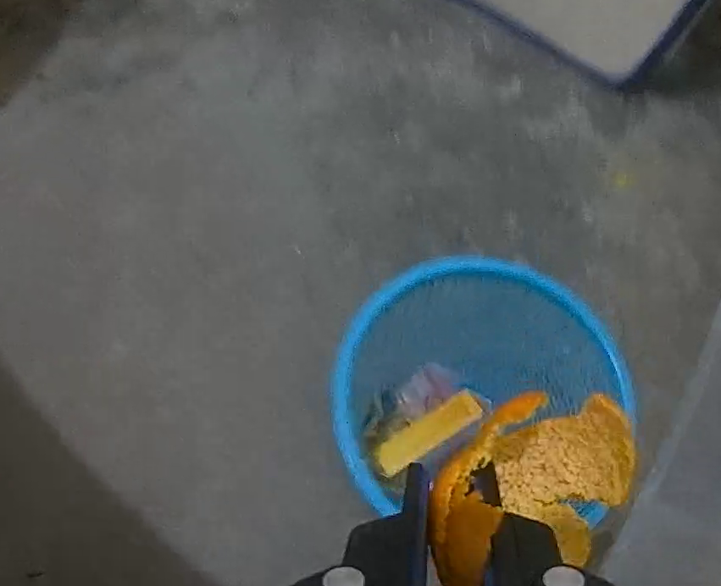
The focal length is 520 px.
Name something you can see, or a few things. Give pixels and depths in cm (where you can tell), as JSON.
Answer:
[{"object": "grey concrete floor", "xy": [145, 228], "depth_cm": 65.9}, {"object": "round blue plastic mesh basket", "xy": [484, 287]}]

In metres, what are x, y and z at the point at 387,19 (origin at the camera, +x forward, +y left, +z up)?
(0.939, -0.035, 0.546)

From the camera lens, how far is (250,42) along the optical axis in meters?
0.86

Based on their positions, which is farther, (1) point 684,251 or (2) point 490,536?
(1) point 684,251

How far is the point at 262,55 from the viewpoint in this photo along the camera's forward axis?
846 millimetres

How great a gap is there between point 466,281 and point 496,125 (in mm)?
484

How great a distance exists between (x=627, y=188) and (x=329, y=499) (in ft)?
2.27

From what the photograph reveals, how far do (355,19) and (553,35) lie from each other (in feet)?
1.32

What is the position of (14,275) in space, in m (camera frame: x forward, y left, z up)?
(0.607, 0.481, 0.040)

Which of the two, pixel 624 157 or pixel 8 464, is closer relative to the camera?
pixel 8 464

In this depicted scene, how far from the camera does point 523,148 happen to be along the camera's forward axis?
805 millimetres

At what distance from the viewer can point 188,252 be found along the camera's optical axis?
64.8cm

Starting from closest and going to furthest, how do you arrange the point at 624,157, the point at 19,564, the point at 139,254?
the point at 19,564 → the point at 139,254 → the point at 624,157

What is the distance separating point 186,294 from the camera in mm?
621

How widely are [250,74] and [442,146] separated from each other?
0.35 metres

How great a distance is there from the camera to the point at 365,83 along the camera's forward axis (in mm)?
832

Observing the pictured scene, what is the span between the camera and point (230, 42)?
0.86 metres

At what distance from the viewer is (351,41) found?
2.914ft
